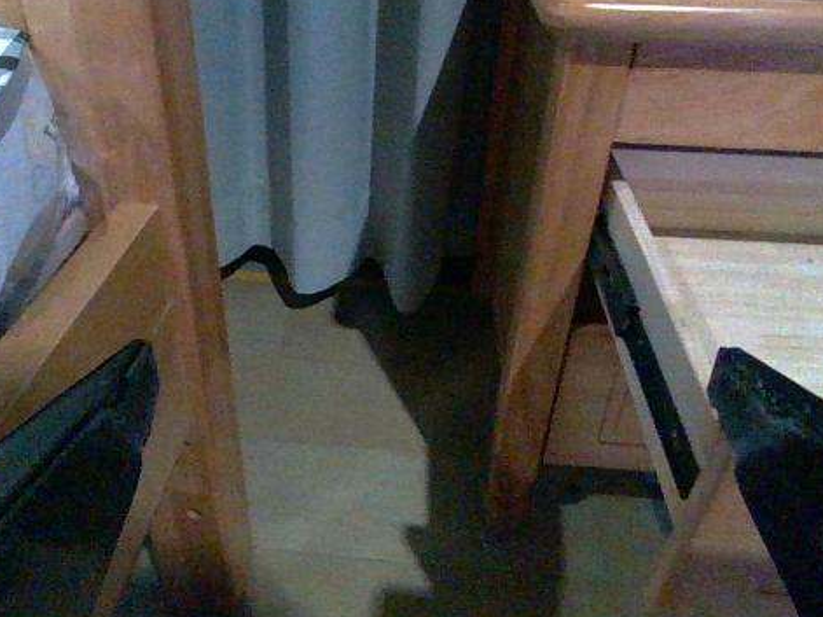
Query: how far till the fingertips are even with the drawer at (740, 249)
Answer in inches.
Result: 10.6 inches
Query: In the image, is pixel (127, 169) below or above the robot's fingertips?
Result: above
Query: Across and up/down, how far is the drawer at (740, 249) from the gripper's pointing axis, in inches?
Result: right: 8.3 inches, down: 5.8 inches
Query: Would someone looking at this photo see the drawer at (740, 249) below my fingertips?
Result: no
